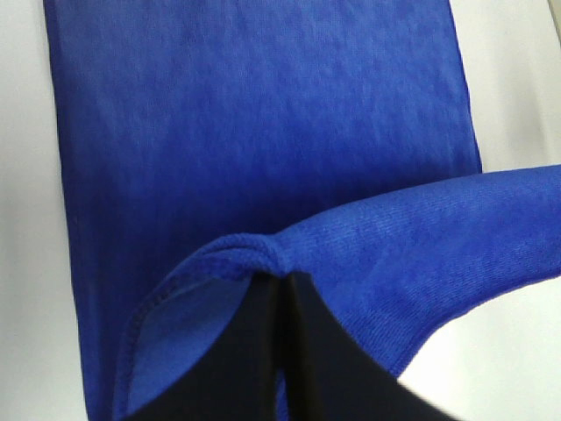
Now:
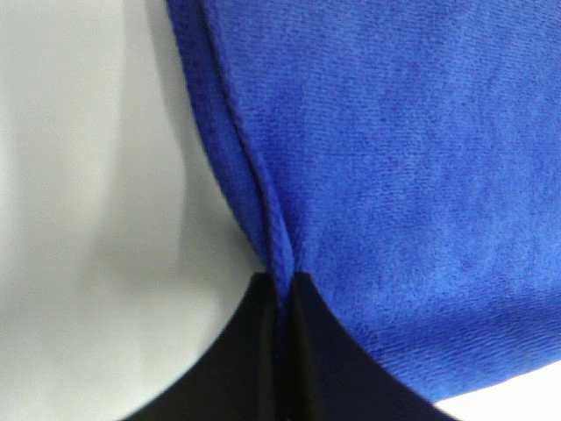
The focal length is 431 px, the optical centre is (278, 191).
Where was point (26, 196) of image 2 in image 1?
out of view
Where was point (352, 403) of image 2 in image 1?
on the gripper
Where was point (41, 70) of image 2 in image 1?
out of view
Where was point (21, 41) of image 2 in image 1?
out of view
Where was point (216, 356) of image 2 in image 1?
on the gripper
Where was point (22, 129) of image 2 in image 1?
out of view
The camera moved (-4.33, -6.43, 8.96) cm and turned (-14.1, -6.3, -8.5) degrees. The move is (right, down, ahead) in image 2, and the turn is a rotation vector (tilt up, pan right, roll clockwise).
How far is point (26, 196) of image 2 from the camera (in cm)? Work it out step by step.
In image 1: out of view, so can't triangulate
Depth by eye ≈ 10.2 cm
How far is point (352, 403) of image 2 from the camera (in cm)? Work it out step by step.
In image 1: it moves with the camera, so can't triangulate
Depth by eye ≈ 6.3 cm
